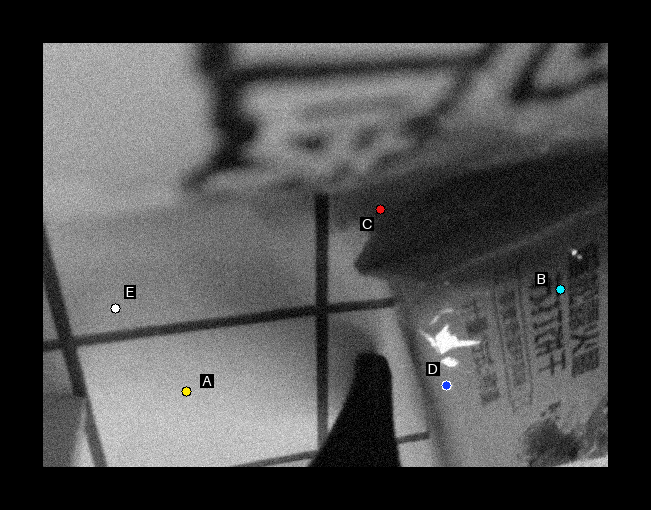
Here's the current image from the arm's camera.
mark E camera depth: 11.2 cm
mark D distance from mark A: 5.9 cm
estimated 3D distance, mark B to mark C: 3.9 cm
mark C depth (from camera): 11.6 cm
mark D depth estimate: 10.8 cm
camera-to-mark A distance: 12.3 cm
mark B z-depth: 10.4 cm
